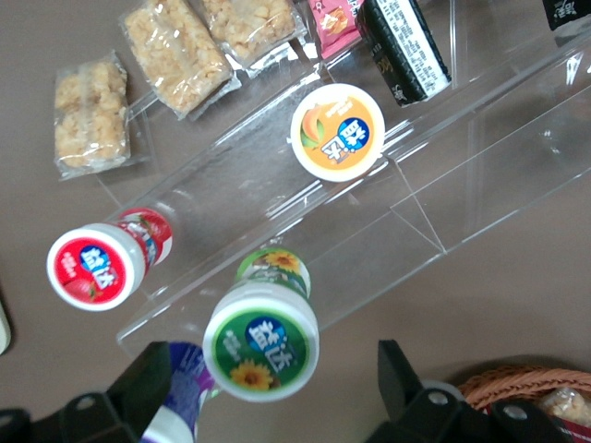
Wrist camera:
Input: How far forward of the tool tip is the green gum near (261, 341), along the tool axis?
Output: approx. 0.9 centimeters
